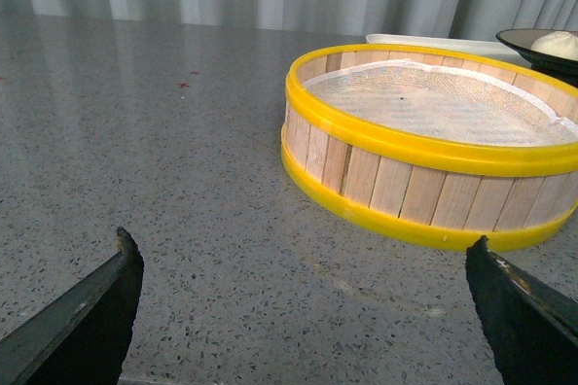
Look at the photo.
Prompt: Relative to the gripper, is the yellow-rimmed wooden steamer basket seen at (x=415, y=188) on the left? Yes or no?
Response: no

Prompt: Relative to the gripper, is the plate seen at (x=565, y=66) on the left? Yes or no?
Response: no

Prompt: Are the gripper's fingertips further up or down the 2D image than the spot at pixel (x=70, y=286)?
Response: up

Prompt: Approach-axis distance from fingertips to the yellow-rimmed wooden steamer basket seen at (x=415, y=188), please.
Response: approximately 4in

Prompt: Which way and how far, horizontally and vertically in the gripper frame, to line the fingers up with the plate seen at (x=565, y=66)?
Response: right by 11in; down by 1in

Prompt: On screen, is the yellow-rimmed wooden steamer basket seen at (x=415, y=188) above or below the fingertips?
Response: above

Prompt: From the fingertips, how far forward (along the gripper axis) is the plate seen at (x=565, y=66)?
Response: approximately 12in

